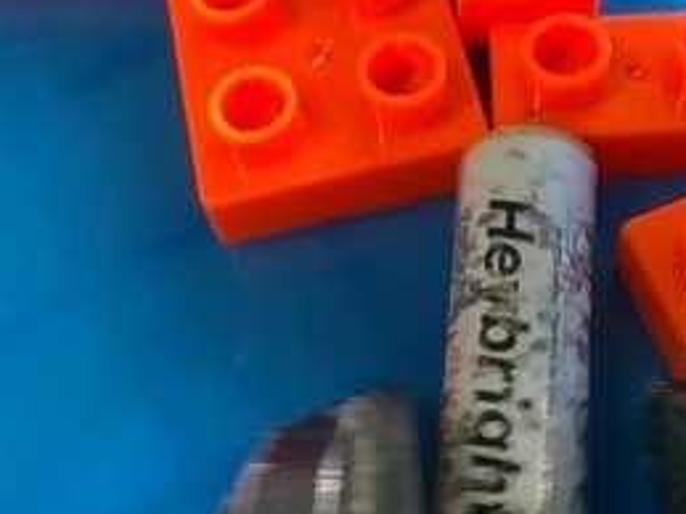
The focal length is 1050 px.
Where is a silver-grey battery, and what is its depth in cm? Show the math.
Location: (515, 366)
Endpoints: (447, 370), (587, 374)
Apparent span = sqrt((587 - 447)^2 + (374 - 370)^2) = 140 px
Real span ≈ 1.3 cm
Distance = focal length * real span / apparent span = 1050 * 1.3 / 140 = 9.8 cm
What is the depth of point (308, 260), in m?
0.114
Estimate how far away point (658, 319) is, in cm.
10.4
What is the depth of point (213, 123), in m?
0.105
